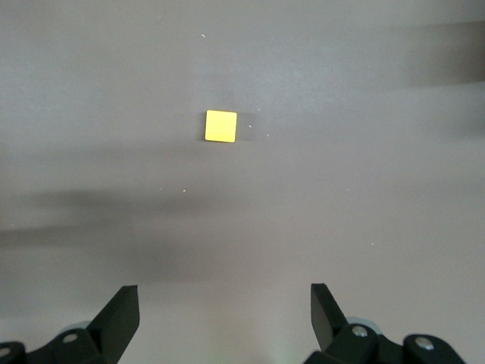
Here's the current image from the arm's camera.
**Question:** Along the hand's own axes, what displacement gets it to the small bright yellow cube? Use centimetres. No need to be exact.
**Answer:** Left by 2 centimeters, up by 12 centimeters, forward by 33 centimeters

